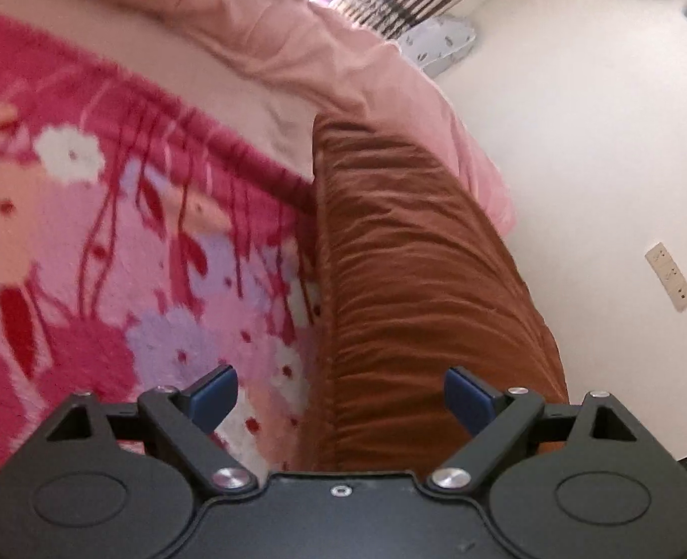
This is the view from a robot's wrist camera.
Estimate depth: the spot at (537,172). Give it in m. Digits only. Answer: 1.424
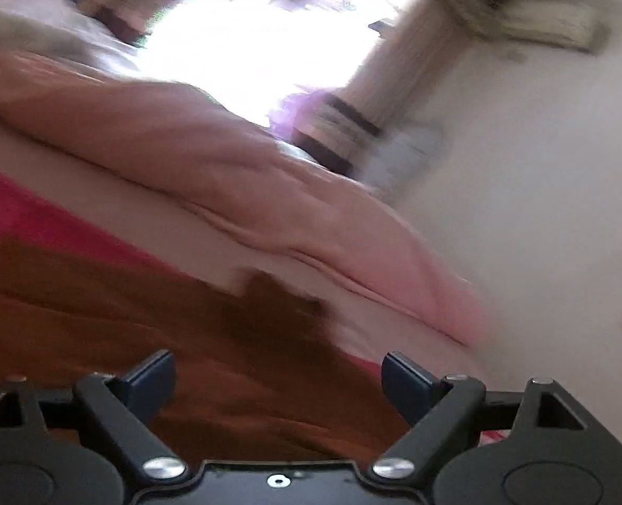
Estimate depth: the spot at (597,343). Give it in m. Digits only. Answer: 1.147
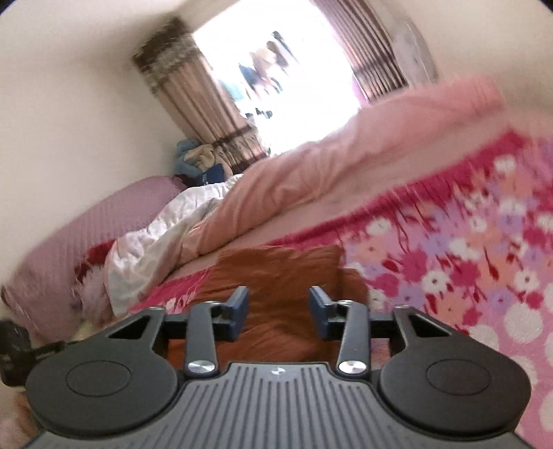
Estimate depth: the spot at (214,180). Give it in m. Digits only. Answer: 2.366
